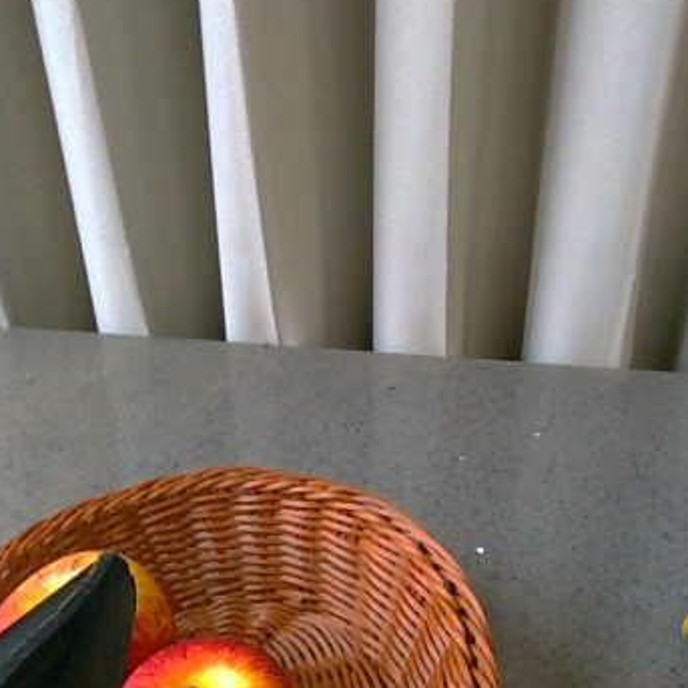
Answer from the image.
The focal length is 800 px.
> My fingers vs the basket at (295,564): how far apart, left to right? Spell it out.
five centimetres left
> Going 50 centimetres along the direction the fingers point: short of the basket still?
no
